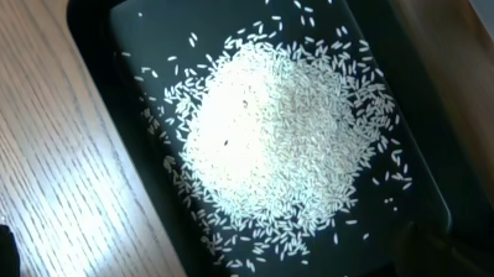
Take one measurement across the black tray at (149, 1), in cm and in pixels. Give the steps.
Actual size ≈ 19.7 cm
Edge pixels: (149, 192), (418, 61)
Apparent size = √((418 - 149)² + (192 - 61)²) = 299 px
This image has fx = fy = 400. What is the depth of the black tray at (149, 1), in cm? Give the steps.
Distance from the camera = focal length · actual size / apparent size = 400 · 19.7 / 299 = 26.4 cm
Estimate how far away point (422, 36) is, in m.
0.278
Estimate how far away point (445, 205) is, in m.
0.276
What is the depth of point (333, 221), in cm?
28.0
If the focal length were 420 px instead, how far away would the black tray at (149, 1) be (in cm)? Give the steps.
Distance from the camera = focal length · actual size / apparent size = 420 · 19.7 / 299 = 27.7 cm
